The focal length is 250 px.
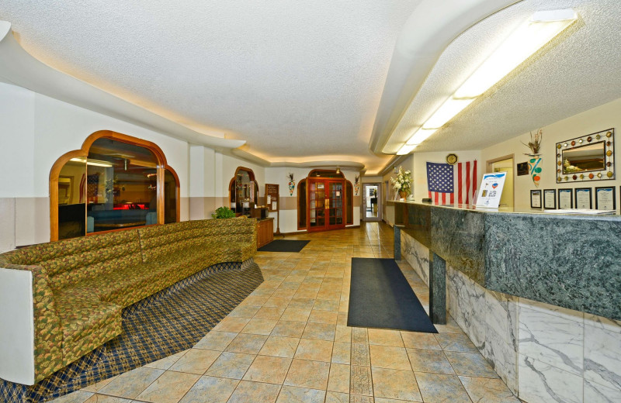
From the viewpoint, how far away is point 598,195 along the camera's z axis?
3451mm

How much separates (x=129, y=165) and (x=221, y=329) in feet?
10.5

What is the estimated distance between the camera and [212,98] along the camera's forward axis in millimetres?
3598

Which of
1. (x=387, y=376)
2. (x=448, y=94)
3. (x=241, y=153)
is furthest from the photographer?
(x=241, y=153)

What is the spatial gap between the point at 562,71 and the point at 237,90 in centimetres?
364

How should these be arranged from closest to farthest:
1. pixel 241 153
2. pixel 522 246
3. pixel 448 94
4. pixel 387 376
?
pixel 522 246 < pixel 387 376 < pixel 448 94 < pixel 241 153

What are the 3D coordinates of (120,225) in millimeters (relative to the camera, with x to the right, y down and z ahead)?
(-3081, 397, 3986)

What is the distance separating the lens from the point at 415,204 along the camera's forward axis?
4012mm

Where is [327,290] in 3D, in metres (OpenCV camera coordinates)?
(0.27, 1.46, 4.03)

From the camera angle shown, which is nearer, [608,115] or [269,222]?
[608,115]

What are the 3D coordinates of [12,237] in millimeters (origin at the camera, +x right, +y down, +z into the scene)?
(-3253, 393, 2676)

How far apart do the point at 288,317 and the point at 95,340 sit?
74.6 inches

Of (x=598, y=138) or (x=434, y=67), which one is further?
(x=598, y=138)

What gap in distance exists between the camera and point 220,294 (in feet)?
12.5

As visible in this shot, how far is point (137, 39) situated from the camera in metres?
2.23

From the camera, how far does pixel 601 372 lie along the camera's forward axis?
5.01 feet

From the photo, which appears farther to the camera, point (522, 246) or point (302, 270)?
point (302, 270)

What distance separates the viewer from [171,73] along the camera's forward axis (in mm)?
2857

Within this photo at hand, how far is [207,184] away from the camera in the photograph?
18.6ft

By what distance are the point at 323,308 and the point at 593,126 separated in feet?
15.0

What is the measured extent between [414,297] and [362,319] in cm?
113

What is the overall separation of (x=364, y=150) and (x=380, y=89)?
4.27 meters

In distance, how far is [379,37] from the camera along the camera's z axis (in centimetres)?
221
